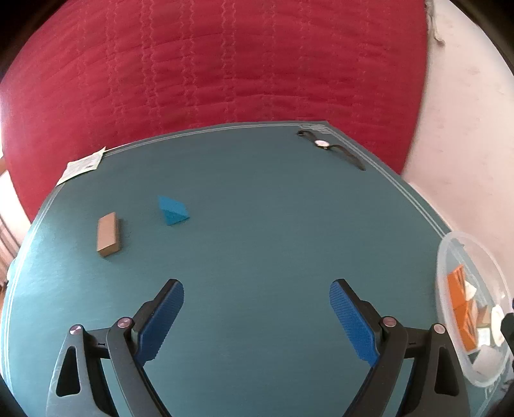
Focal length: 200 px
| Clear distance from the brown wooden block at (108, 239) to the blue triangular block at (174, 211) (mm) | 62 mm |
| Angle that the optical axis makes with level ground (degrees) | 42 degrees |
